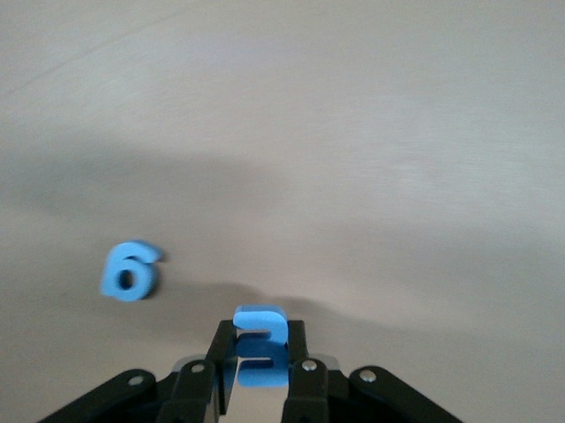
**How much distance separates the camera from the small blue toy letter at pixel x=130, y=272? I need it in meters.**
0.186 m

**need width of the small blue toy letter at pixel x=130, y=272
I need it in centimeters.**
2.6 cm

